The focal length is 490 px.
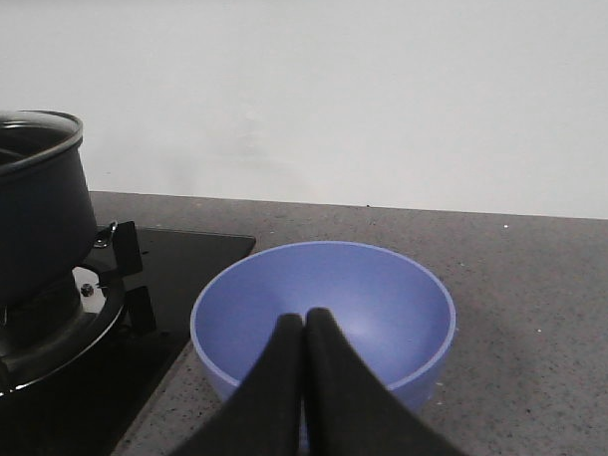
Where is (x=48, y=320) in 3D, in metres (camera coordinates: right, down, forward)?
(-0.186, 0.067, 0.360)

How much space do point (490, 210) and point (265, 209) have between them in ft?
0.86

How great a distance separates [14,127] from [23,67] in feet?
0.89

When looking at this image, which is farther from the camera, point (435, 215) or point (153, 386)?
point (435, 215)

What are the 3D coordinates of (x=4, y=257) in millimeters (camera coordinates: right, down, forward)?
(-183, 18, 302)

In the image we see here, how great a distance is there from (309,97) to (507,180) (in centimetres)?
24.0

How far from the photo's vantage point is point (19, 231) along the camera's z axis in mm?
304

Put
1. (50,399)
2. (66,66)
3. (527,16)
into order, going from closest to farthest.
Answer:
(50,399) → (527,16) → (66,66)

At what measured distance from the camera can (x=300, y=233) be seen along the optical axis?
0.52 metres

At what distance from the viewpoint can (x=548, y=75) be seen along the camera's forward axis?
0.49m

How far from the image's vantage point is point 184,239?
0.51 meters

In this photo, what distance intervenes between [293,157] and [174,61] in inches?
6.87

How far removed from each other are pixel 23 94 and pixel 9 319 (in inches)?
15.71

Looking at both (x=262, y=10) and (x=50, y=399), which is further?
(x=262, y=10)

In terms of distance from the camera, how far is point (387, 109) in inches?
21.02

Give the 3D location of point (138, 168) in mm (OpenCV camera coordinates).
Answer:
(-215, -77, 634)

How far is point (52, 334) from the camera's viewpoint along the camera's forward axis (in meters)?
0.36

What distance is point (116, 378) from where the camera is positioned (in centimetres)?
33.7

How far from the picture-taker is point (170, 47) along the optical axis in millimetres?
552

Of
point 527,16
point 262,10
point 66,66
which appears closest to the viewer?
point 527,16

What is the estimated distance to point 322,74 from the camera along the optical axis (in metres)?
0.53

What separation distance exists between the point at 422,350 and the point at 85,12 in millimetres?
521

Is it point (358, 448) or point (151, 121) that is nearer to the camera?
point (358, 448)
